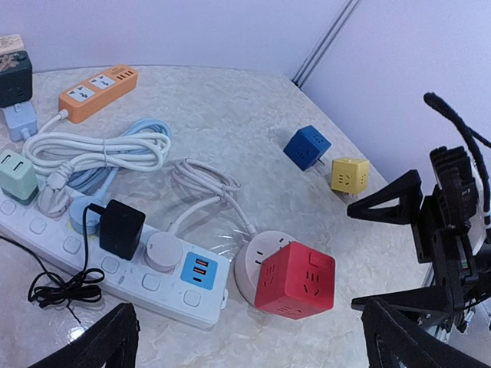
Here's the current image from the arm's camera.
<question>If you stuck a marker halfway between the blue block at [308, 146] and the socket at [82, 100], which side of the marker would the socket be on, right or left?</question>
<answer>left</answer>
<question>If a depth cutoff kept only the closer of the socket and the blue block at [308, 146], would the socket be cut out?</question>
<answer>no</answer>
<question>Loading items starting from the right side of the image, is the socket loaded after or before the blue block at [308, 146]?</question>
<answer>after</answer>
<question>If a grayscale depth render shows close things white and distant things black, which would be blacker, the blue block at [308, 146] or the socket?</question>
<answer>the blue block</answer>
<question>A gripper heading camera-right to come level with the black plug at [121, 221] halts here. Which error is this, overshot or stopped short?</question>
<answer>overshot</answer>
